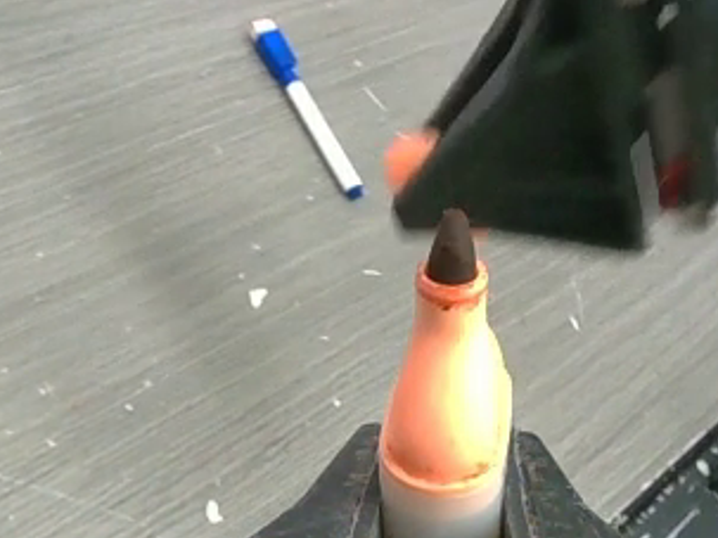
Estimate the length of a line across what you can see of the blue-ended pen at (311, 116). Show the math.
Real size ≈ 11.0 cm
Endpoints: (258, 23), (358, 197)
Size in pixels = √((358 − 258)² + (197 − 23)²) = 201 px
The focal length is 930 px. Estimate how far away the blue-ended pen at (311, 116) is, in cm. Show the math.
Distance = focal length × real size ÷ size in pixels = 930 × 11.0 ÷ 201 = 50.9 cm
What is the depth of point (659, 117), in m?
0.231
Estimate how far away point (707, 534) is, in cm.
51.2
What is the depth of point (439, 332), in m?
0.098
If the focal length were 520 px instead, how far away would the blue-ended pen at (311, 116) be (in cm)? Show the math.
Distance = focal length × real size ÷ size in pixels = 520 × 11.0 ÷ 201 = 28.5 cm
